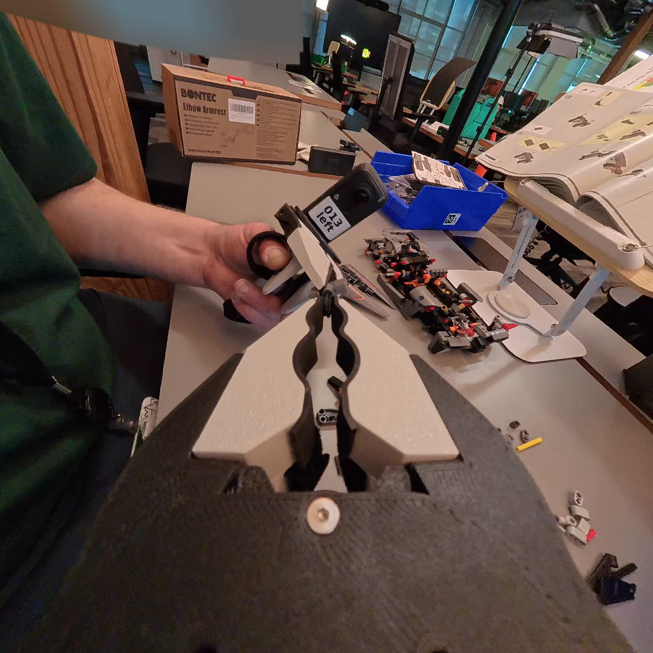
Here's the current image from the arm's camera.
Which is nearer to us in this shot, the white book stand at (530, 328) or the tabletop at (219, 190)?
the white book stand
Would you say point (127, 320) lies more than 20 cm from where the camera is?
yep
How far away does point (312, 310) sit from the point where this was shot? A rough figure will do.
12 cm
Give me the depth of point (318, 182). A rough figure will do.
74 cm
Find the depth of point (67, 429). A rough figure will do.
22 cm
